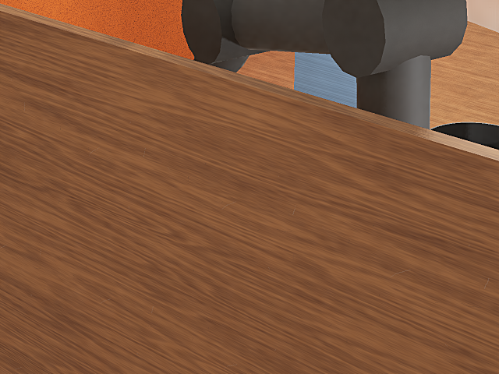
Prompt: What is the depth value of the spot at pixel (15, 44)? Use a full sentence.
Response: Seen from the camera, the spot at pixel (15, 44) lies at a depth of 117.9 cm.

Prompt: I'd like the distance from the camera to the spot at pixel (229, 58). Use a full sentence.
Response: Seen from the camera, the spot at pixel (229, 58) lies at a depth of 116.8 cm.

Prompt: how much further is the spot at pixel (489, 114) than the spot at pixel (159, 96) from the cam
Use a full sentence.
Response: The depth gap between the spot at pixel (159, 96) and the farther spot at pixel (489, 114) is 304.6 cm.

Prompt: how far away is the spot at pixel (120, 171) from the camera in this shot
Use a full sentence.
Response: The spot at pixel (120, 171) lies at roughly 113.1 cm from the camera.

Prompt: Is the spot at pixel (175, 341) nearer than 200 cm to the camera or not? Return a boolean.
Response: true

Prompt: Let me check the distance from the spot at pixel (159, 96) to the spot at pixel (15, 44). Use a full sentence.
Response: The straight-line distance between the spot at pixel (159, 96) and the spot at pixel (15, 44) is 24.5 cm.

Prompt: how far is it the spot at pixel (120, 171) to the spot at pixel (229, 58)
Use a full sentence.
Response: The real-world distance between the spot at pixel (120, 171) and the spot at pixel (229, 58) is approximately 19.0 cm.

